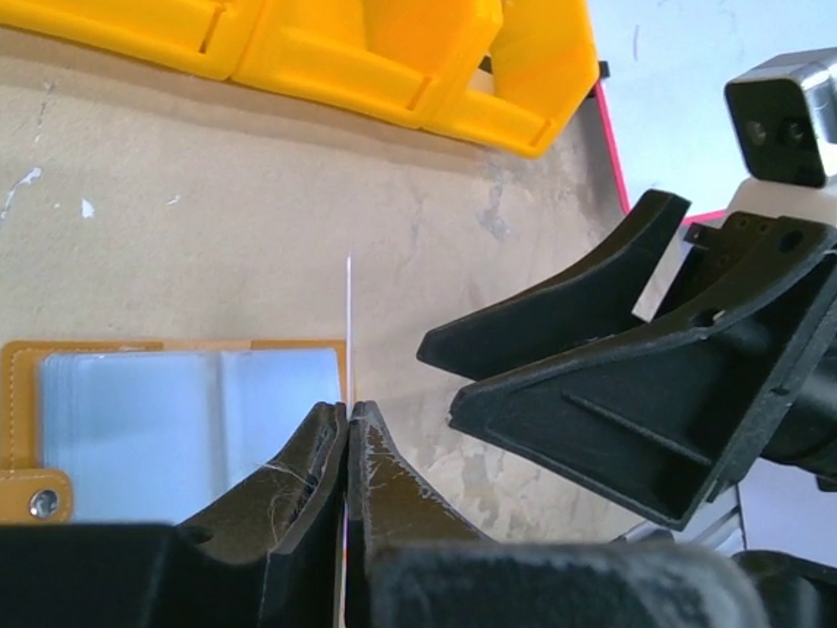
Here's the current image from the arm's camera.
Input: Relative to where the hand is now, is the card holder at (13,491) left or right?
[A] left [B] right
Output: [A]
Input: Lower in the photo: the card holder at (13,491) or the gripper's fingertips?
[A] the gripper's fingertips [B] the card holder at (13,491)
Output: [B]
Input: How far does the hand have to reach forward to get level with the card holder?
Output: 0.006 meters
